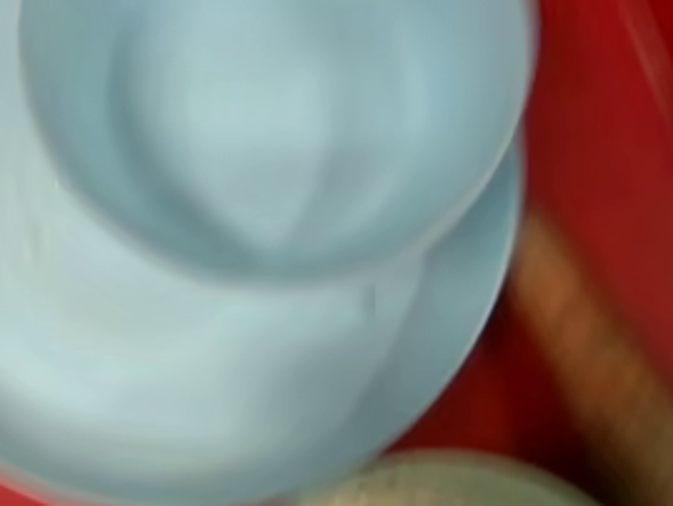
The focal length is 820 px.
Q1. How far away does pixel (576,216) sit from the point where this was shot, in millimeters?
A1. 251 mm or so.

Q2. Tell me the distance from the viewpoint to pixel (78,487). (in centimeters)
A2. Around 20.8 cm.

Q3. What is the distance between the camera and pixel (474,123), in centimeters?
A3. I'd estimate 23.0 cm.

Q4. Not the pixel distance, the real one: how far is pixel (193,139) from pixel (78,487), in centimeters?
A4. Around 10.2 cm, point to point.

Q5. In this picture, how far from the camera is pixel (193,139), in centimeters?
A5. Around 23.2 cm.

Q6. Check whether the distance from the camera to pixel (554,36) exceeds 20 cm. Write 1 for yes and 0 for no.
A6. 1

